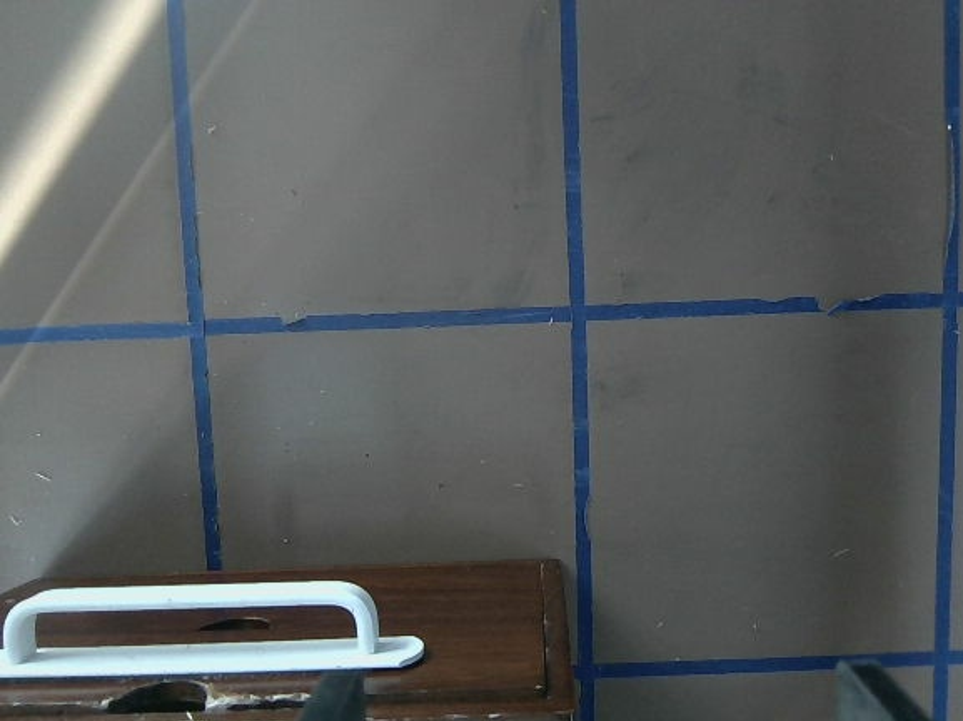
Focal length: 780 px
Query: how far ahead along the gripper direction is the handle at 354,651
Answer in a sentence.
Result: The remaining forward travel before the fingers are even with the handle at 354,651 is 7.2 inches.
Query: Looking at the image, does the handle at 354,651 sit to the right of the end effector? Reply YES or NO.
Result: NO
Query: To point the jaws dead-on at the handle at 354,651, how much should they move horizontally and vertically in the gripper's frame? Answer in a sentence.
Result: The sideways and vertical offset from the gripper's axis to the handle at 354,651 is 3.8 inches left and 2.9 inches down.
